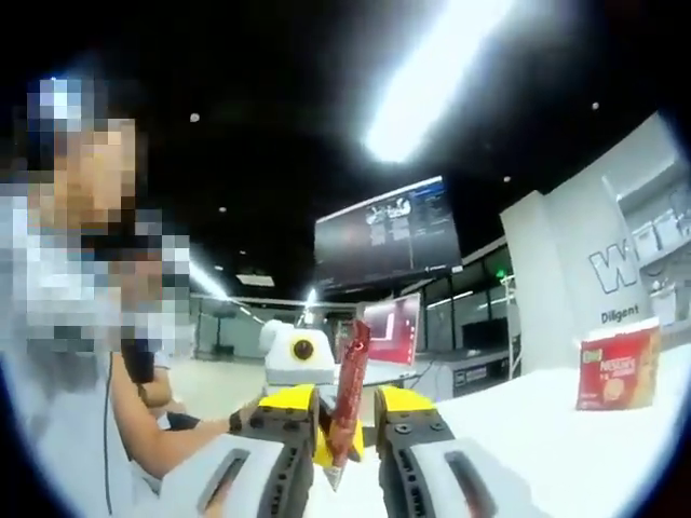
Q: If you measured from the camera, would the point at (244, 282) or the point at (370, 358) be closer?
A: the point at (370, 358)
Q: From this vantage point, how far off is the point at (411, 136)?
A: 1.49 metres
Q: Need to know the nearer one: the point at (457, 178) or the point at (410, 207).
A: the point at (410, 207)
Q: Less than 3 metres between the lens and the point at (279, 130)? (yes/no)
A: yes
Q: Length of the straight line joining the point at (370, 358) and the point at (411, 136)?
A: 1.63 metres
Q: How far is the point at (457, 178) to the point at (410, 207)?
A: 1.86 metres
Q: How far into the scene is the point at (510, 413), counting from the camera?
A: 0.40 metres
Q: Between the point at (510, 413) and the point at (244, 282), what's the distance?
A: 5.28 metres
